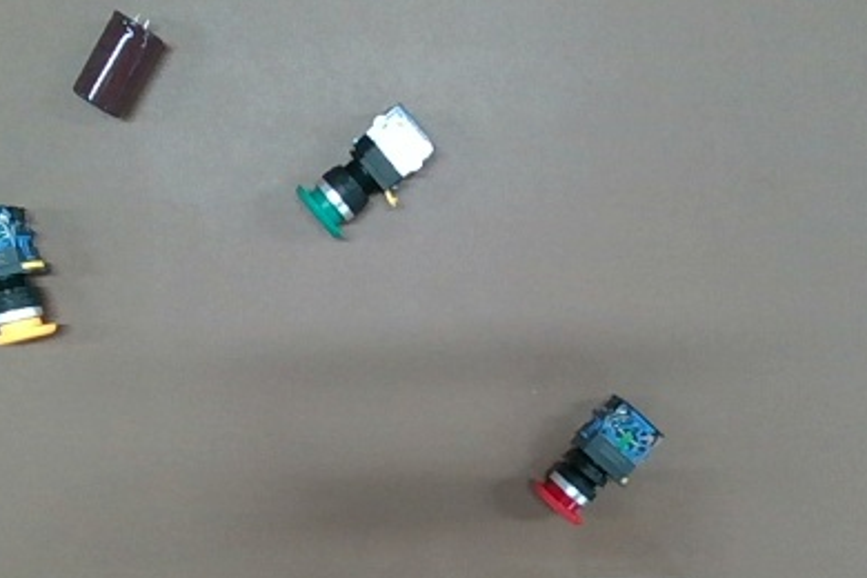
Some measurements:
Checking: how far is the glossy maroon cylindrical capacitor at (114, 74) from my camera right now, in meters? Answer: 0.474
